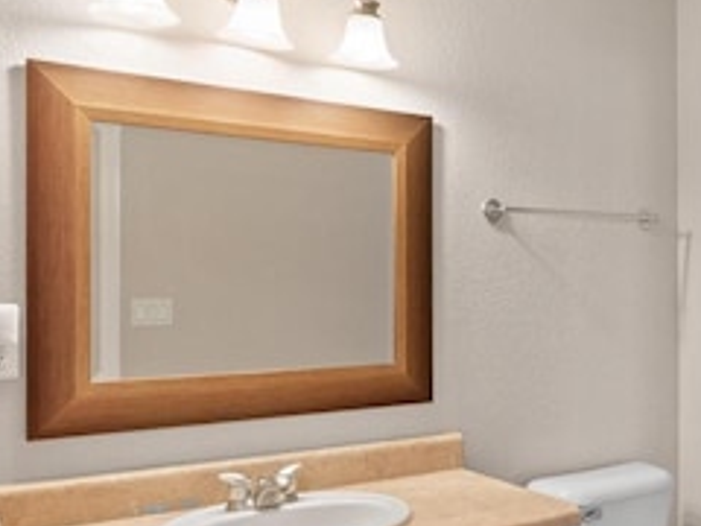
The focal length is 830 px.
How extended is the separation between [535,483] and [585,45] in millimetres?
1394

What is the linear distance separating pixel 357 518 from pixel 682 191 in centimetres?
163

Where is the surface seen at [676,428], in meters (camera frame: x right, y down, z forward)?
(1.14, 0.58, 2.74)

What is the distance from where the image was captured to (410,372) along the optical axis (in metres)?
2.29

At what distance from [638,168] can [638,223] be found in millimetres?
191

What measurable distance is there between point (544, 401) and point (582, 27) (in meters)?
1.21

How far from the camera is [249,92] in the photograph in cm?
215

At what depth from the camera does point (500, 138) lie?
246 cm

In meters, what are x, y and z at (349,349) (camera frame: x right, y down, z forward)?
(0.01, 0.23, 2.24)

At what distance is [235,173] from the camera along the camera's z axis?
6.99ft

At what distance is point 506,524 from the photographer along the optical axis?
1.75 m

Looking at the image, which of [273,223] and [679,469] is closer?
[273,223]

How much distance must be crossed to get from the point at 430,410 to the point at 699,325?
104 cm

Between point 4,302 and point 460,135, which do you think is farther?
point 460,135

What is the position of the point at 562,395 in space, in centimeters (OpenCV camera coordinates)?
(66, 42, 252)

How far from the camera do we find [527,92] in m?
2.51

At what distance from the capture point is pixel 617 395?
263 cm

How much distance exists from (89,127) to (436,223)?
2.91 ft

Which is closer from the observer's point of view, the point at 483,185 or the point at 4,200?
the point at 4,200

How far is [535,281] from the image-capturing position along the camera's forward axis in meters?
2.50

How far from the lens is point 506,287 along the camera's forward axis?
2.45 metres
